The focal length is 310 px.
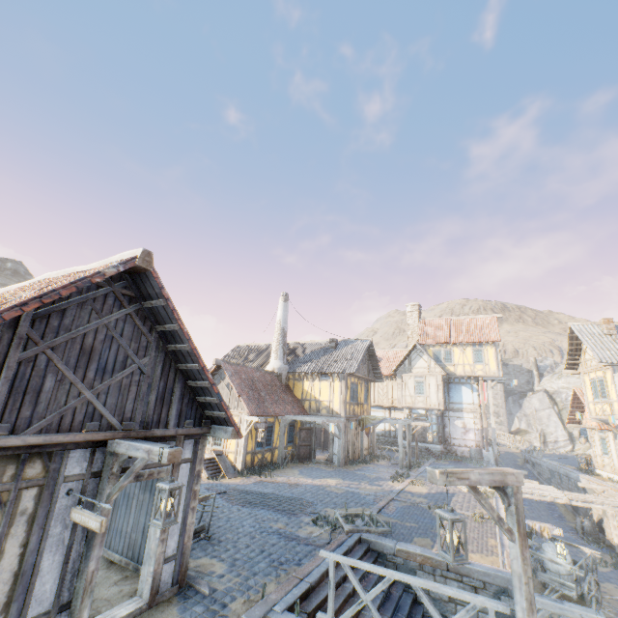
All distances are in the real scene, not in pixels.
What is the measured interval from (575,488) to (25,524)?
3136cm

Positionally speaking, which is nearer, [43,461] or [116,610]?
[43,461]

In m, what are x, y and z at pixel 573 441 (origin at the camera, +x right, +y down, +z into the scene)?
(41.11, 20.67, 48.09)

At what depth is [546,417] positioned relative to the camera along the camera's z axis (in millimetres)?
52000

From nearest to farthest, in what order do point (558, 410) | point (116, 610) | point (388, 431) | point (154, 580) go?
1. point (116, 610)
2. point (154, 580)
3. point (388, 431)
4. point (558, 410)

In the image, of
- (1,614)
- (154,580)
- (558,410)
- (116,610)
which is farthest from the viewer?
(558,410)

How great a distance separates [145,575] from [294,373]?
17647 millimetres

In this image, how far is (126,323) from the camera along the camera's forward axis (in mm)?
5488

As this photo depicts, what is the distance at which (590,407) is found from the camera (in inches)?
801

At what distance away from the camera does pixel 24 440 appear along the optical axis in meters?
4.10

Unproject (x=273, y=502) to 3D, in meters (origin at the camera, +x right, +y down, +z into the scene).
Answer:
(-1.36, 7.49, 11.96)

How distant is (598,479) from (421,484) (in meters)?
14.8

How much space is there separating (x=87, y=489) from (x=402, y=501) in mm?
12502

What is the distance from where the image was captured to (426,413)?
27.4 meters

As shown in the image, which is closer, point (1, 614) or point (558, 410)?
point (1, 614)

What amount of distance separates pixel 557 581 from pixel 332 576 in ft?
44.1

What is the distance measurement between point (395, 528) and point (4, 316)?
11735 mm

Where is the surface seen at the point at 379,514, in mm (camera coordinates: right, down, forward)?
(2618, 7673, 11555)

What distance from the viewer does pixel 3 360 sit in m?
4.02

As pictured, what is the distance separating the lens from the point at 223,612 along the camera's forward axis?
5.67 meters

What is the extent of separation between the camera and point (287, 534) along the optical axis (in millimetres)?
9188

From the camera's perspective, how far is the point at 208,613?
18.4 feet
